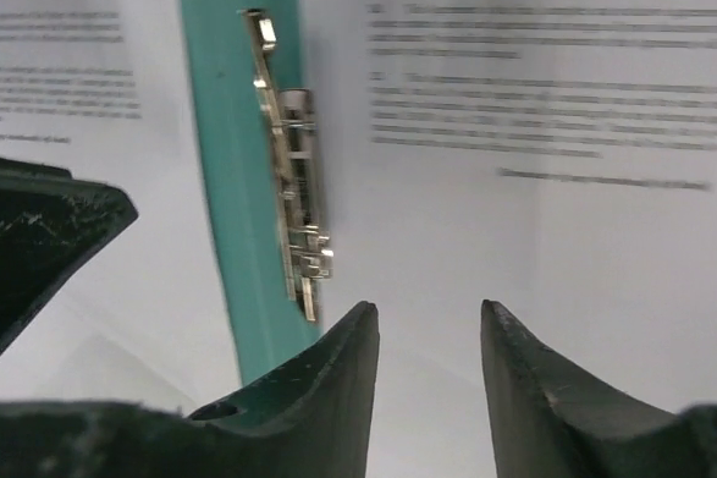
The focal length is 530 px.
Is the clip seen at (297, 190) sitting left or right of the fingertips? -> left
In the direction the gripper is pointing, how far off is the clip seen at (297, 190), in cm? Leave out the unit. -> 6.9
